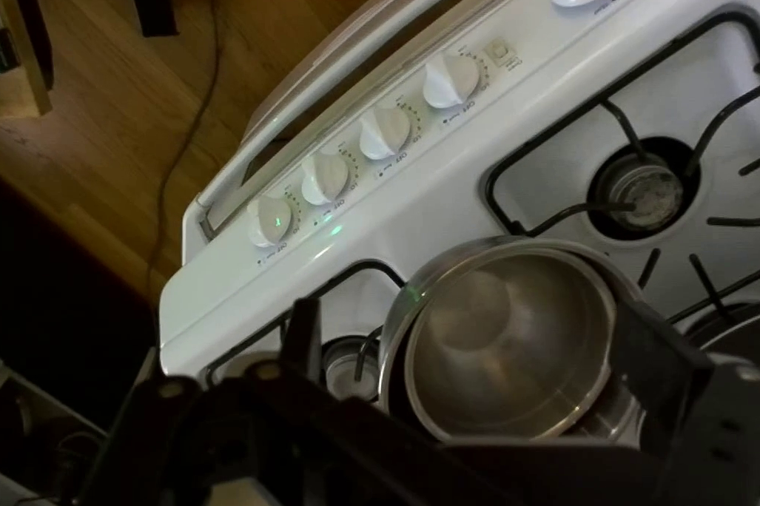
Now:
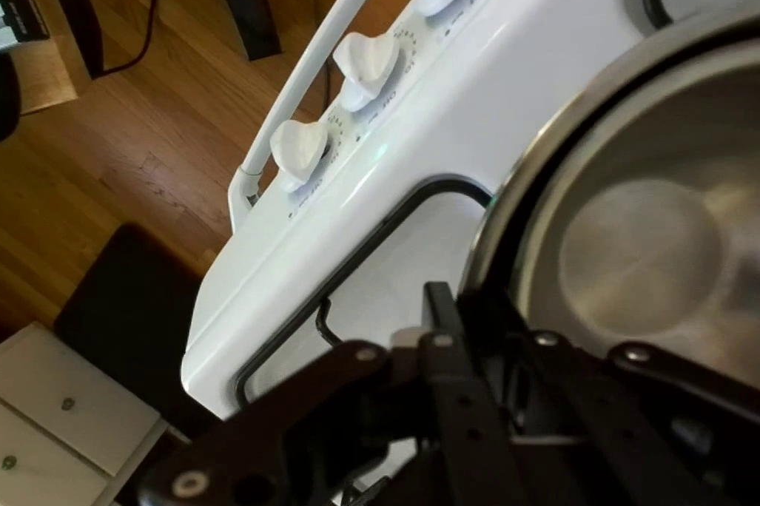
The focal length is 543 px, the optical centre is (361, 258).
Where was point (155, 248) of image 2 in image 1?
[13, 198]
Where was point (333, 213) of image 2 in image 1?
[298, 272]
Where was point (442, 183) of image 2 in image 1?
[370, 263]
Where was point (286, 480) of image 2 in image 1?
on the gripper
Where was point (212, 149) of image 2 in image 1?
[87, 107]
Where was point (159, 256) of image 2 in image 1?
[17, 206]
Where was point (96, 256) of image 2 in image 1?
out of view
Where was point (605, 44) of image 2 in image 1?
[465, 208]
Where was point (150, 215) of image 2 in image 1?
[8, 163]
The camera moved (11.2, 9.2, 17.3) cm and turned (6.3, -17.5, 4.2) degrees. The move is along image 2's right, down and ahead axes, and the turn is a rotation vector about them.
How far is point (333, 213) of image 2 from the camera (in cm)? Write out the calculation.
Match in image 1: (298, 272)
Lens distortion: small
Corrected for the turn = (298, 272) rotated by (-6.3, 17.5, -4.2) degrees = (469, 332)
Disparity in x = 469 - 333 = 136 px
Pixels from centre = 469 - 361 = 108 px
Depth = (focal length × move right - pixels from centre × move ahead) / disparity = (543 × 11.2 - 108 × 17.3) / 136 = (6081.6 - 1868.4) / 136 = 4213.2 / 136 = 31.0 cm
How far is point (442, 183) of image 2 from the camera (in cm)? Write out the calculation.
Match in image 1: (370, 263)
Lens distortion: small
Corrected for the turn = (370, 263) rotated by (-6.3, 17.5, -4.2) degrees = (546, 318)
Disparity in y = 318 - 183 = 135 px
Pixels from centre = 318 - 258 = 60 px
Depth = (focal length × move down - pixels from centre × move ahead) / disparity = (543 × 9.2 - 60 × 17.3) / 135 = (4995.6 - 1038) / 135 = 3957.6 / 135 = 29.3 cm
